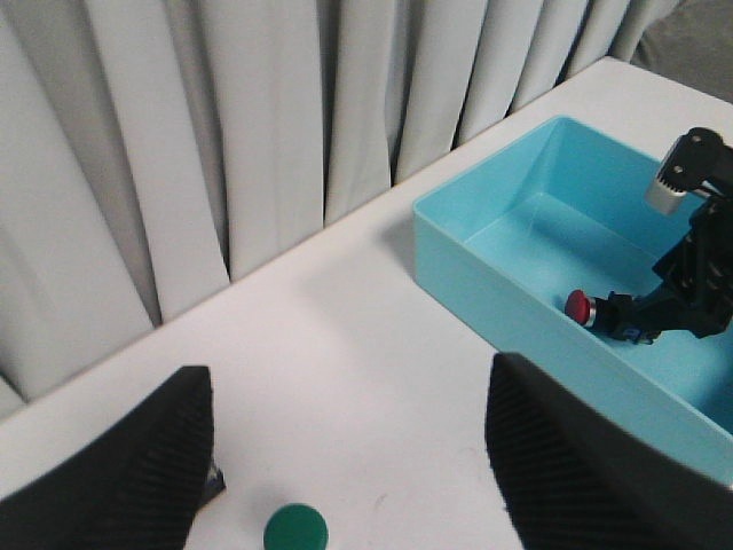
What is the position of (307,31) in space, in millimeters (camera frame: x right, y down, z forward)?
(-44, -161, 417)

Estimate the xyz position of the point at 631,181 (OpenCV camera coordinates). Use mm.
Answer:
(275, -71, 587)

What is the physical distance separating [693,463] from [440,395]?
189mm

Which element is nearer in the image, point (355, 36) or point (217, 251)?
point (355, 36)

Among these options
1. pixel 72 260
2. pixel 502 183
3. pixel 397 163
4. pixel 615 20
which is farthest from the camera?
pixel 615 20

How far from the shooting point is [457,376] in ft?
1.637

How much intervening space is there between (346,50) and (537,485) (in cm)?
44.8

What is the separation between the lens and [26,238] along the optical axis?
360 mm

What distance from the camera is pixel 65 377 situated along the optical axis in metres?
0.485

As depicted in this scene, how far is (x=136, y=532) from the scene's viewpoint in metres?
0.077

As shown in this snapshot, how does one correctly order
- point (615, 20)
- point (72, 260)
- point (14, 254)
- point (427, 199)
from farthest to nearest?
point (615, 20)
point (427, 199)
point (72, 260)
point (14, 254)

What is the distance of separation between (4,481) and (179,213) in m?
0.243

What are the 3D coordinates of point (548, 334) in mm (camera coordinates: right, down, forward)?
(143, 67, 446)

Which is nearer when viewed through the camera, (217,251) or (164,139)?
(164,139)

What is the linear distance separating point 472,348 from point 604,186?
0.807ft

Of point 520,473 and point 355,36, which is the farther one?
point 355,36

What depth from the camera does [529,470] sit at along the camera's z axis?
0.310ft

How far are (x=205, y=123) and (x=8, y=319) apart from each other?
0.204m

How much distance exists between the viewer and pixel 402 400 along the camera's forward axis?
1.588 ft

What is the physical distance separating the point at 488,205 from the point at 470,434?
0.242m

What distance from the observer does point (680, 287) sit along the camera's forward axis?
1.336ft

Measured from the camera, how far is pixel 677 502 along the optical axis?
0.219 ft

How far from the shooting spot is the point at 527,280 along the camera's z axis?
56.9 cm
